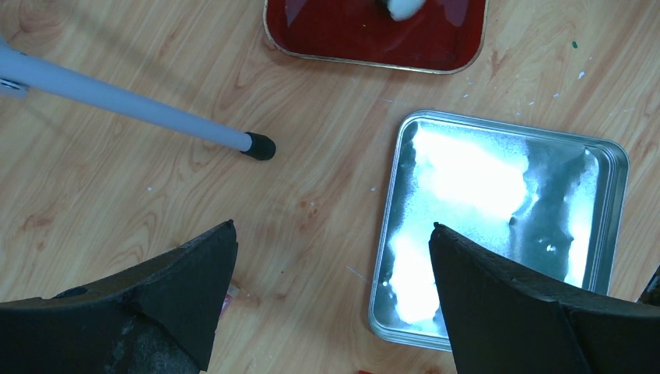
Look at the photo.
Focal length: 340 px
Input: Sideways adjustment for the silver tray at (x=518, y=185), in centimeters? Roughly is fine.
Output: 15 cm to the right
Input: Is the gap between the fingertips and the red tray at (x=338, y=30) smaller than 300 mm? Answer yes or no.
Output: Yes
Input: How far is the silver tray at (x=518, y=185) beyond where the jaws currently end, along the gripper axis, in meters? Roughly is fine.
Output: 0.10 m
